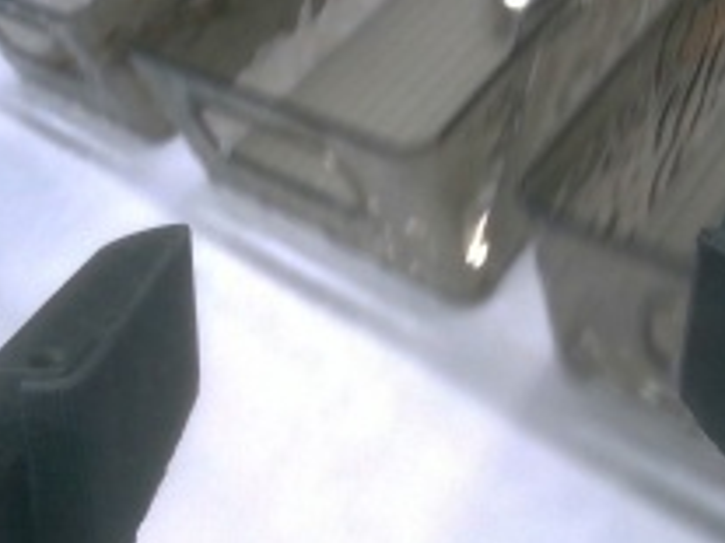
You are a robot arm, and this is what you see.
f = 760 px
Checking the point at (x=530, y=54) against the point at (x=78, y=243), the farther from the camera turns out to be the point at (x=78, y=243).
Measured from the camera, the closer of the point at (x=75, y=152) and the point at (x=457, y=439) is the point at (x=457, y=439).
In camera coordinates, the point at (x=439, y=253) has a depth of 9.3 inches.
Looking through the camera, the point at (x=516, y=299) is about 10.0 inches away.
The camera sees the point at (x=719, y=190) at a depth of 9.9 inches.
